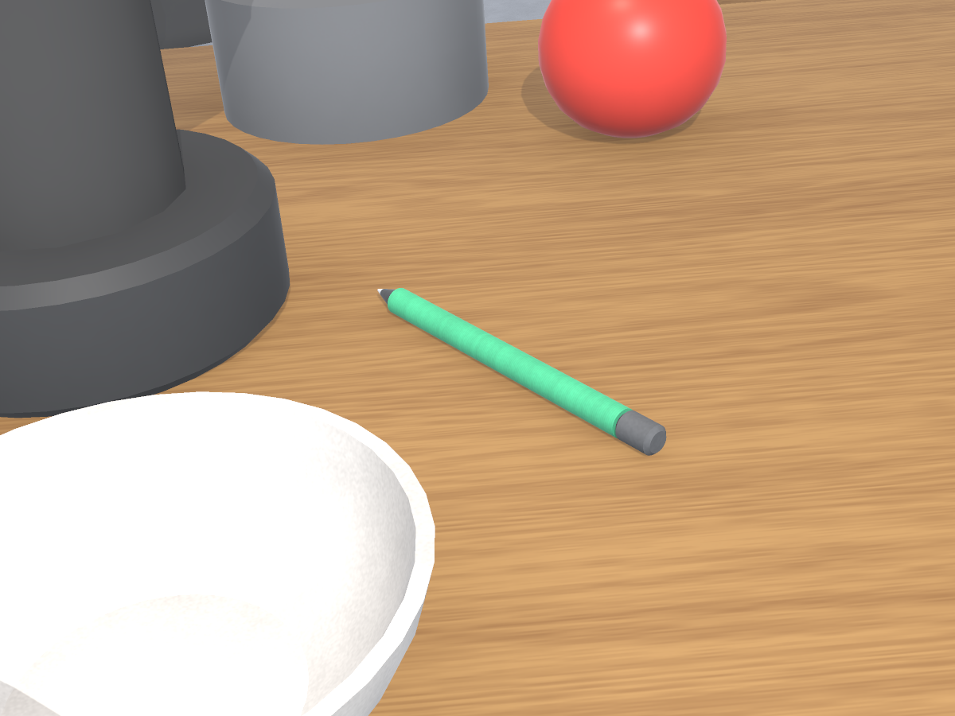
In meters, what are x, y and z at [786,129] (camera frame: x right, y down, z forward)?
(0.105, -0.078, 0.420)

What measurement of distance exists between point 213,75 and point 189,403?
12.24 inches

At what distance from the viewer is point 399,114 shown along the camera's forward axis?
433 mm

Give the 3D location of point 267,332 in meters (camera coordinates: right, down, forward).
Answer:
(-0.055, -0.007, 0.321)

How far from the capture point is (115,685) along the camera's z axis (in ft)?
0.690

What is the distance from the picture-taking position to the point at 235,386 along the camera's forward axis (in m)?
0.299

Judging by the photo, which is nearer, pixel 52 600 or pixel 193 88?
pixel 52 600

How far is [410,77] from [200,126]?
0.086 m

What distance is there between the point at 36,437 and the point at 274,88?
231mm

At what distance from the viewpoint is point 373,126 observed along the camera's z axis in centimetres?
43.2

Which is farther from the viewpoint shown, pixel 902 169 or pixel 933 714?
pixel 902 169

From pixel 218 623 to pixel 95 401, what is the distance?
0.287 ft

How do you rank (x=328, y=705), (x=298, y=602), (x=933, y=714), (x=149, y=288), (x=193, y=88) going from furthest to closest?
(x=193, y=88) > (x=149, y=288) > (x=298, y=602) > (x=933, y=714) > (x=328, y=705)

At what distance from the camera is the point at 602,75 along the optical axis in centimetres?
39.0

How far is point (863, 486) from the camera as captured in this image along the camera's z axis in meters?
0.251

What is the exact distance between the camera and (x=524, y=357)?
0.288 meters

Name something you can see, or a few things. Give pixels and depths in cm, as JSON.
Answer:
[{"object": "pen", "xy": [529, 371], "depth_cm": 28.5}]

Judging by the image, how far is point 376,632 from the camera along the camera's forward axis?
0.660 feet
